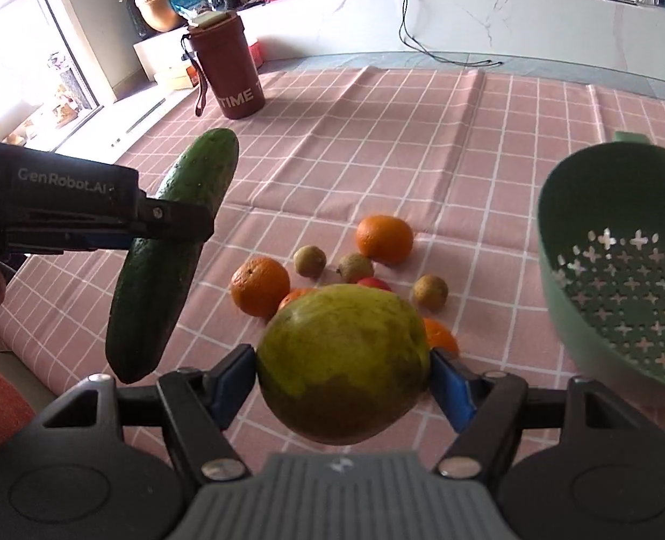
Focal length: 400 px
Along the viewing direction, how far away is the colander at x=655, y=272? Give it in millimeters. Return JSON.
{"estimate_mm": 244}
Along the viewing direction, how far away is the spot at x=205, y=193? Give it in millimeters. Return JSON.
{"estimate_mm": 183}
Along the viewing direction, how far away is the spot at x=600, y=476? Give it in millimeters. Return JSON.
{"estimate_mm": 47}
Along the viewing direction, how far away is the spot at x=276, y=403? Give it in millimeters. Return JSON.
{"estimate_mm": 116}
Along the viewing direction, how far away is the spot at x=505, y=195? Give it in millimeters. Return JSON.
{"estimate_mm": 336}
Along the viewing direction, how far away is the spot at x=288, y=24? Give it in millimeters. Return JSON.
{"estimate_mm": 1655}
